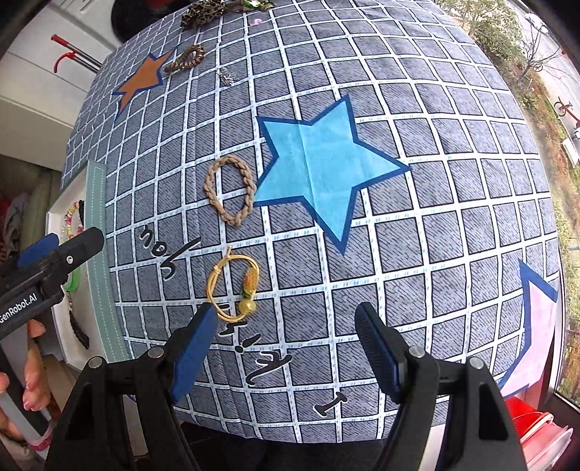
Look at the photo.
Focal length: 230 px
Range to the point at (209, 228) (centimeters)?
19.0cm
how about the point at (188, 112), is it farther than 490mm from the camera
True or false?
false
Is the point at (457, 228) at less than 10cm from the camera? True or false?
false
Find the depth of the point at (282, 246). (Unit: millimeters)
176mm
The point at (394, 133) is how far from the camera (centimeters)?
16.6cm
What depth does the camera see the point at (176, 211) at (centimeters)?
20.1cm
